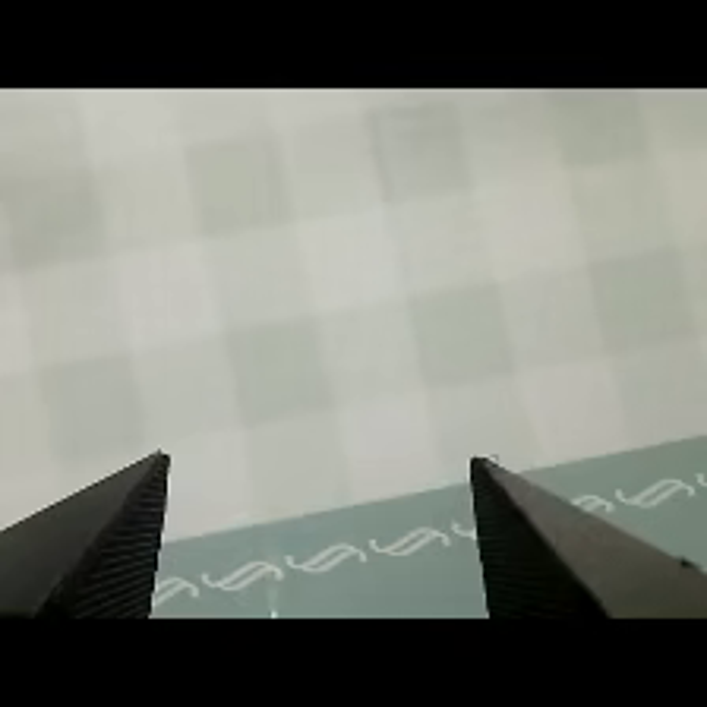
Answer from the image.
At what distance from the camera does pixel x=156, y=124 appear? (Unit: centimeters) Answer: About 31.3 cm.
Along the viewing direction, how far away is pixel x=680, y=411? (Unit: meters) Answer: About 0.314 m.
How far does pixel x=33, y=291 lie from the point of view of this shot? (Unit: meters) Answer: About 0.310 m.
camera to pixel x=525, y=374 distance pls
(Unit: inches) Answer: About 12.4 in.
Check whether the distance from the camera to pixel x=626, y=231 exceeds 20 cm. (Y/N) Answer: Y.
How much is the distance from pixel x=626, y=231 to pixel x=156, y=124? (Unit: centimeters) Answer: About 20.1 cm.
